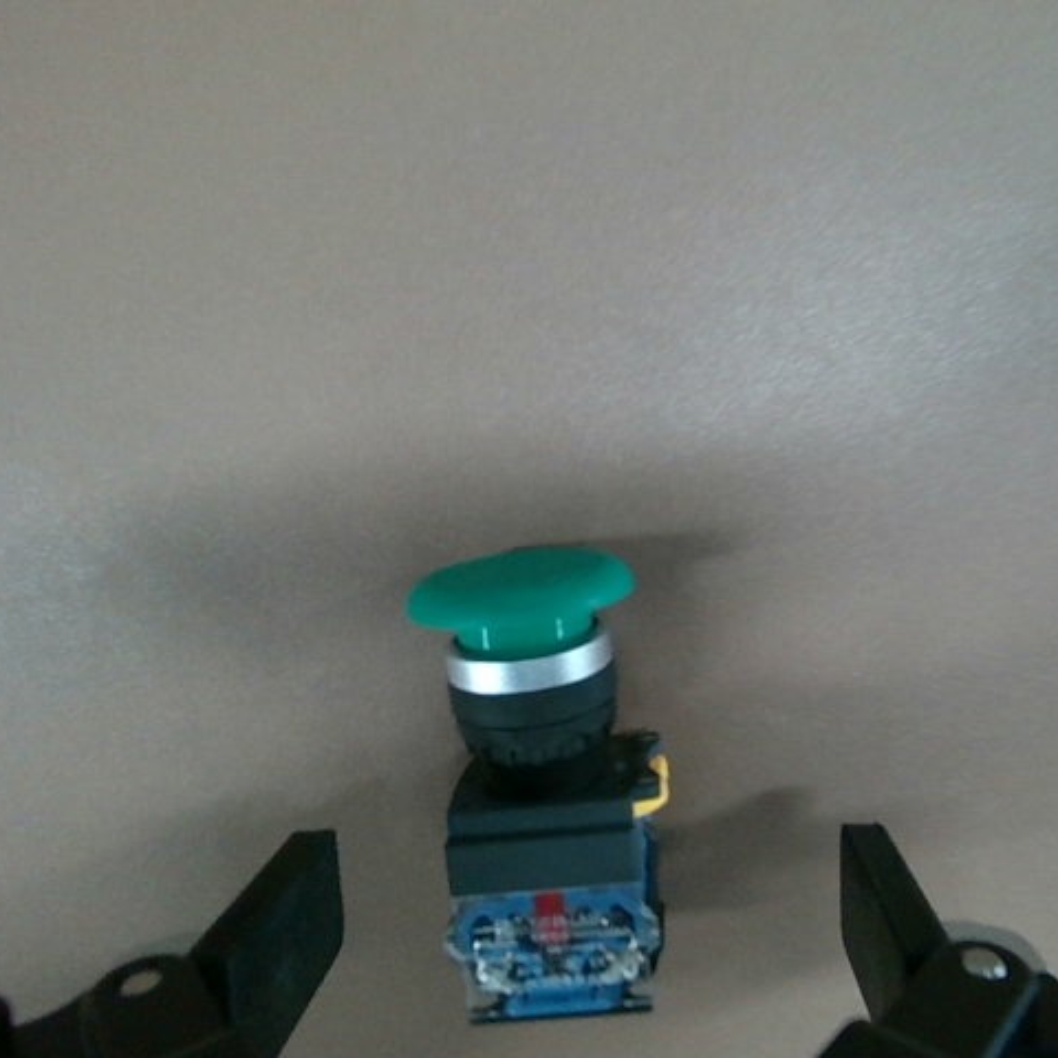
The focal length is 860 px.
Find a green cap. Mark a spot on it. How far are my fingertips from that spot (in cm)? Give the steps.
Where the fingertips would meet: at (590, 842), depth ≈ 16.4 cm
Green cap: at (532, 600), depth ≈ 14.9 cm
Ahead = object depth - fingertip depth = 14.9 - 16.4 = -1.5 cm
Right of the fingertips ≈ -0.9 cm
Down from the fingertips ≈ -4.8 cm
Total distance = √(ahead² + right² + down²) = √((-1.5)² + (-0.9)² + (-4.8)²) = 5.1 cm
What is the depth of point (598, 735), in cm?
15.5
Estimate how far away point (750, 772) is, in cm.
17.3
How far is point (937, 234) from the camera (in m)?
0.161
